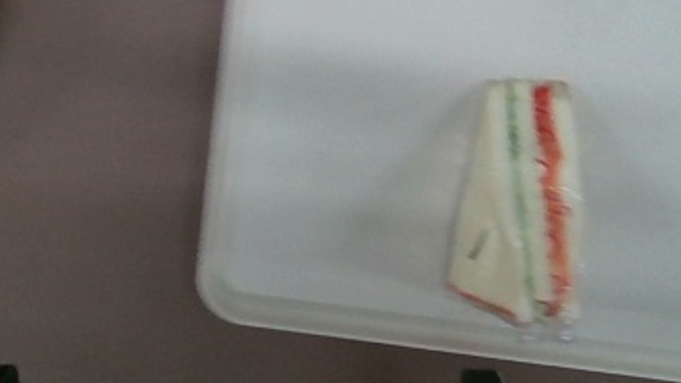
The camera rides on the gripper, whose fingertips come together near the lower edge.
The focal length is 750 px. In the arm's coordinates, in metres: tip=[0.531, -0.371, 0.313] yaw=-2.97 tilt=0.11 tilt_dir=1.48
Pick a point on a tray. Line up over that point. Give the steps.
Tray: at (316, 106)
Where the gripper would land: (292, 89)
Gap right in the picture ≈ 0.014 m
Gap up in the picture ≈ -0.012 m
Picture right, in the arm's axes = (cos(yaw), sin(yaw)) = (cos(-2.97), sin(-2.97)) = (-0.985, -0.171)
Picture up, in the arm's axes = (-sin(yaw), cos(yaw)) = (0.171, -0.985)
Move = gap right × picture right + gap up × picture up = 0.014 × (-0.985, -0.171) + (-0.012) × (0.171, -0.985) = (-0.016, 0.009) m
New position = tip + move = (0.531, -0.371) + (-0.016, 0.009) = (0.515, -0.362) m
Length of the move = √((-0.016)² + 0.009²) = 0.018 m
Lined up before moving (within 0.02 m)? 0.018 < 0.02, so yes
